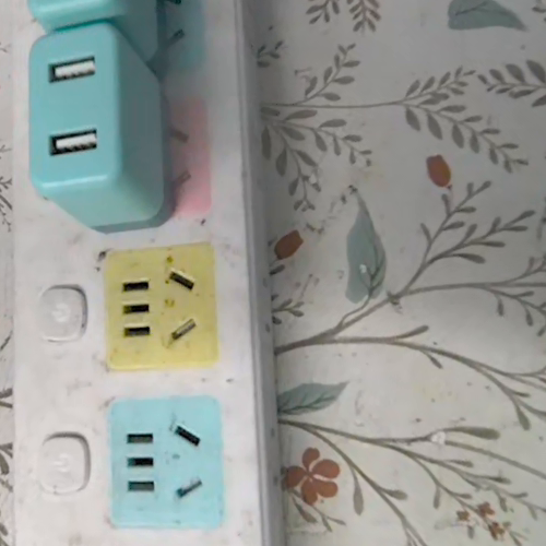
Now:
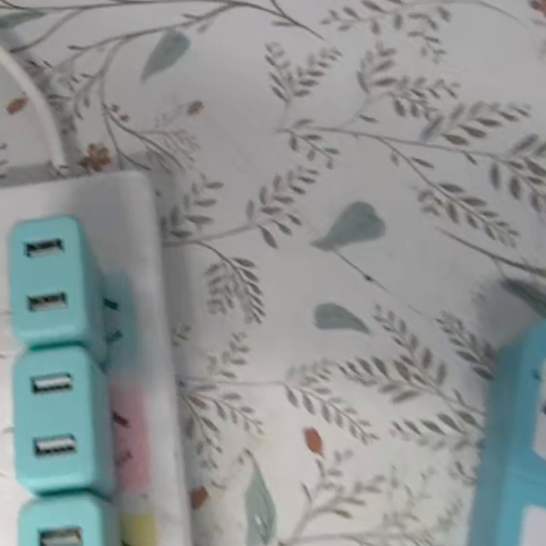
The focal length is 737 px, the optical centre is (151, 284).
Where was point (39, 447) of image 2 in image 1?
[58, 145]
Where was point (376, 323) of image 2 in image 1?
[535, 16]
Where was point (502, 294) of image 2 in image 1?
out of view
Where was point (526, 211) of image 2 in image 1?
out of view
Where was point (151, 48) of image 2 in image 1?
out of view
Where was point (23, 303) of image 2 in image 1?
out of view
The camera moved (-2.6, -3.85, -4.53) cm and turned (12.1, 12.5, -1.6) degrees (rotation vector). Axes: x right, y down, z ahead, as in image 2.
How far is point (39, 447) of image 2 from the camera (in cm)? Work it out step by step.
In image 1: (58, 145)
Lens distortion: small, but non-square pixels can throw off triangulation
Estimated depth ≈ 22.3 cm
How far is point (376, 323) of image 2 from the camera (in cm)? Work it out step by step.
In image 1: (535, 16)
Lens distortion: small, but non-square pixels can throw off triangulation
Estimated depth ≈ 30.2 cm
